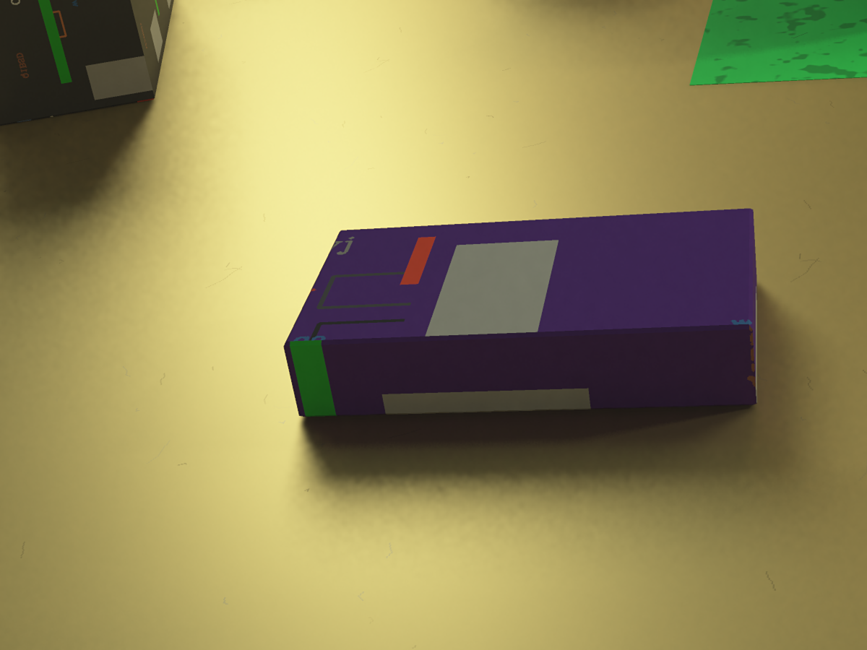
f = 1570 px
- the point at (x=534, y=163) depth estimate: 18.4 in
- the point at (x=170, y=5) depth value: 25.6 in
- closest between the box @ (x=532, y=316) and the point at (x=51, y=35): the box @ (x=532, y=316)
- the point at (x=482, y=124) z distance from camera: 19.7 in
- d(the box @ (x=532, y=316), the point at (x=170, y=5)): 14.0 in
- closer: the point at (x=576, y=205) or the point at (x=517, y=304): the point at (x=517, y=304)
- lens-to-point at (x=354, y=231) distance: 15.7 in
